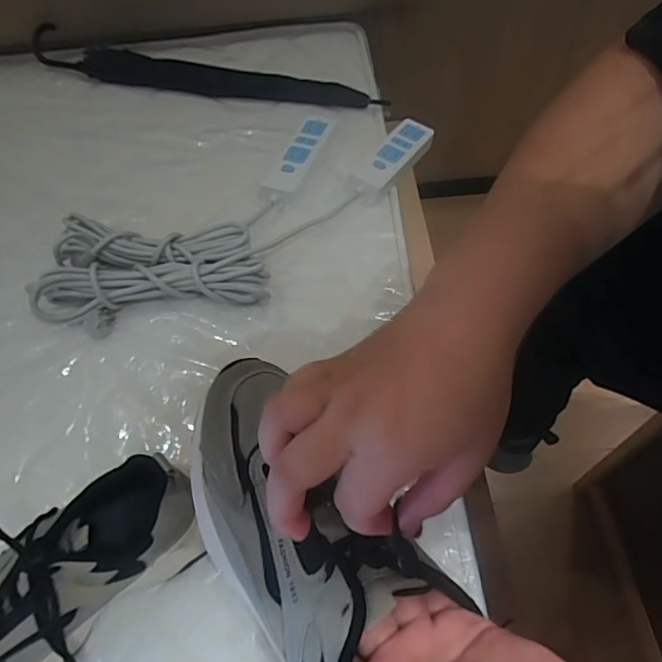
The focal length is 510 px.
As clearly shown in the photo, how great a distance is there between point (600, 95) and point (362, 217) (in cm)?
43.6

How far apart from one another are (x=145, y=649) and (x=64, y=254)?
0.445 metres

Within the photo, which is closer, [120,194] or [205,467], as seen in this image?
[205,467]

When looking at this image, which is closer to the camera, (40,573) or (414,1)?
(40,573)

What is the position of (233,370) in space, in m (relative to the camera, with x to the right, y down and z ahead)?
(-0.067, 0.028, 0.353)

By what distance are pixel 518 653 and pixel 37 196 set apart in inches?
30.35

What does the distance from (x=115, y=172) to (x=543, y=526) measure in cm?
94.5

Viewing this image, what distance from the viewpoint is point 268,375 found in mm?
349

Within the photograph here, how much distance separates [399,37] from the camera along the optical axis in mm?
1080

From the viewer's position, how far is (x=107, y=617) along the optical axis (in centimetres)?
44.5

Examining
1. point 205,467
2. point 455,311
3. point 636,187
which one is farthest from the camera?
point 205,467

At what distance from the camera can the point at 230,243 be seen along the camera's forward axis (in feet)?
2.062

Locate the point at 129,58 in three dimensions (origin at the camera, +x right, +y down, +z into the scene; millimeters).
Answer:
(-332, -448, 836)

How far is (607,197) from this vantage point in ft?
0.897

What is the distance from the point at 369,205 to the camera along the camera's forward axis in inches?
28.15

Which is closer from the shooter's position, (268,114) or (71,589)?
(71,589)

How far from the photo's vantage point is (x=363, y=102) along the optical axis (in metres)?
0.831

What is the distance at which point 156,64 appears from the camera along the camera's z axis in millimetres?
838

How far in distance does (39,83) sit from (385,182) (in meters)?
0.603

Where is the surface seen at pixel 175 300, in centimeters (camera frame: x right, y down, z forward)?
(-18.9, -3.7, 62.0)

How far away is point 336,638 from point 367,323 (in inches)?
15.62

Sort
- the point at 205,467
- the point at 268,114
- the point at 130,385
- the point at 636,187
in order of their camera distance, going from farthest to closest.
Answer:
the point at 268,114, the point at 130,385, the point at 205,467, the point at 636,187

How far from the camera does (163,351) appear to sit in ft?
1.952
